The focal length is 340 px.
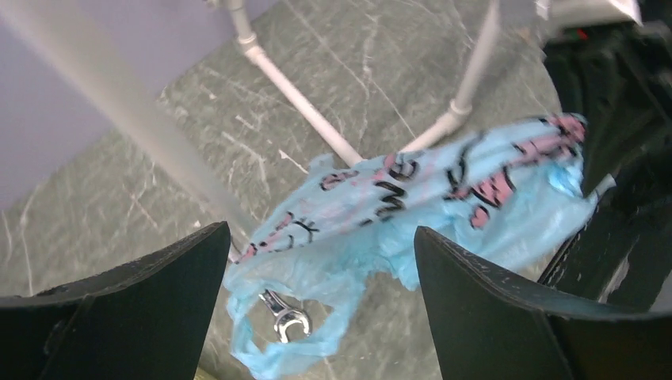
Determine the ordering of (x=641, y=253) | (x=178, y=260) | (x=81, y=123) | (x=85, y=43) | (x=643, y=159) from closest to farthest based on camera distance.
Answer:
(x=178, y=260)
(x=85, y=43)
(x=641, y=253)
(x=643, y=159)
(x=81, y=123)

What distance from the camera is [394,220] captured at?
28.5 centimetres

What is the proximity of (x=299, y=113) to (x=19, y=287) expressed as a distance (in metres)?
0.513

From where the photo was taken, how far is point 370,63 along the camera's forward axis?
65.2 centimetres

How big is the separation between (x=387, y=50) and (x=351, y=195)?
495 millimetres

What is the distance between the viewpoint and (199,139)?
603mm

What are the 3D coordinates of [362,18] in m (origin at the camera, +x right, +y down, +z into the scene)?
(0.057, -0.359, 0.702)

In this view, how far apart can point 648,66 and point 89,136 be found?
0.756 meters

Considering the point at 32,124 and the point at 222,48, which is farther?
the point at 222,48

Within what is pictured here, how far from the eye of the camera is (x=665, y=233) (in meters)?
0.484

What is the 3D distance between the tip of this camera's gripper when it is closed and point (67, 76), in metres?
0.135

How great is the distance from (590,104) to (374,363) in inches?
14.70

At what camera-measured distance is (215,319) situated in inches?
18.76

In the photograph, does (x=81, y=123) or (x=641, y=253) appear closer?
(x=641, y=253)

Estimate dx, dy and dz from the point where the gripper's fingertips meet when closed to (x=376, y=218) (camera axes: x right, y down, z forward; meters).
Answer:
(0.037, 0.003, 0.111)

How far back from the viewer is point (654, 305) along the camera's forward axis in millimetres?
447

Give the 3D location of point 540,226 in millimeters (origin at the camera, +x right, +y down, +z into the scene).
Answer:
(175, 29, 291)

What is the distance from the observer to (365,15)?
706 millimetres

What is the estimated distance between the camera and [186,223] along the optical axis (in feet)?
1.770

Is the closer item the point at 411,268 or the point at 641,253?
the point at 411,268

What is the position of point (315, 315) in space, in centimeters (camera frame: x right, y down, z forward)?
(-2.8, 17.0, 47.2)

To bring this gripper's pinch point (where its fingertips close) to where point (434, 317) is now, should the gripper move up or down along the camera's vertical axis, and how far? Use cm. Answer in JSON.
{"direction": "down", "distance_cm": 2.6}

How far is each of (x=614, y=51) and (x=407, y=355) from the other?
0.389 meters

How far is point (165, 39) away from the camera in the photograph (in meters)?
0.602

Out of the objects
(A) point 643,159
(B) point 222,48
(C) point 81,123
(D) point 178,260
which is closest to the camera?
(D) point 178,260

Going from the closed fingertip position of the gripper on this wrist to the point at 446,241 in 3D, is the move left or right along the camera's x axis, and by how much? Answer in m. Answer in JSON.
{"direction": "right", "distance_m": 0.046}

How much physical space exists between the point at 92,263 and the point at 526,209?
23.29 inches
